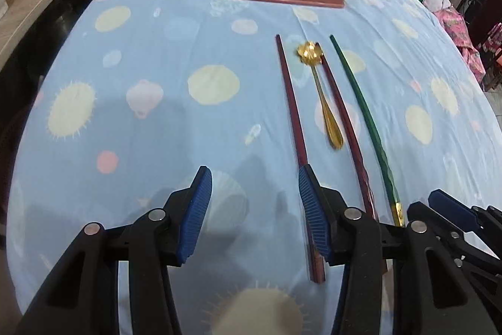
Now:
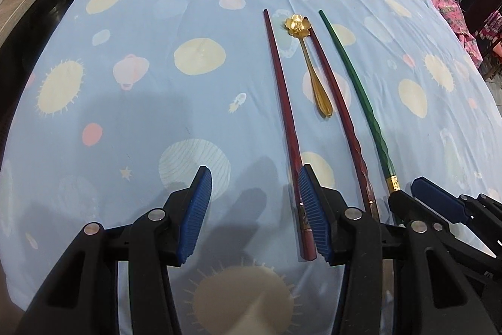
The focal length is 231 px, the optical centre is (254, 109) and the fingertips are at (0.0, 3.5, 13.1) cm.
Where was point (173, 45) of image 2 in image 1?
[185, 71]
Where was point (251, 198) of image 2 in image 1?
[264, 226]
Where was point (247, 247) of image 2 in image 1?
[261, 271]
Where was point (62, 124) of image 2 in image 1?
[75, 149]
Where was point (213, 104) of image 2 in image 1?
[227, 135]
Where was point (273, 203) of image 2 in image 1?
[285, 231]
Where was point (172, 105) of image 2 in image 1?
[185, 133]
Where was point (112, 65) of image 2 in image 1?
[125, 90]
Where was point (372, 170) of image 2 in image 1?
[378, 199]
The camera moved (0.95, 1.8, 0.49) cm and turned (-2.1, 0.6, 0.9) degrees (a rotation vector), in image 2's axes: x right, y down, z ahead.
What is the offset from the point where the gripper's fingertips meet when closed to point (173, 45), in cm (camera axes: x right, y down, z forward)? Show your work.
Match in image 1: (185, 71)
Lens distortion: too large to triangulate
Depth by eye ≈ 20.1 cm
Right of the camera ≈ -7.6 cm
Down from the camera ≈ -6.0 cm
Offset = (right, down, depth) − fingertips = (-7.6, -6.0, 20.1) − (0.0, 3.5, 13.1) = (-7.6, -9.5, 7.0) cm
If I closed now, would that point be between the fingertips? no
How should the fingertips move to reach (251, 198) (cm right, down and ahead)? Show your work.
Match in image 1: (264, 226)
Lens distortion: too large to triangulate
Depth by eye ≈ 14.2 cm
Right of the camera ≈ -0.2 cm
Down from the camera ≈ 5.7 cm
Offset = (right, down, depth) − fingertips = (-0.2, 5.7, 14.2) − (0.0, 3.5, 13.1) = (-0.2, 2.2, 1.1) cm
If I closed now, would that point be between the fingertips? no
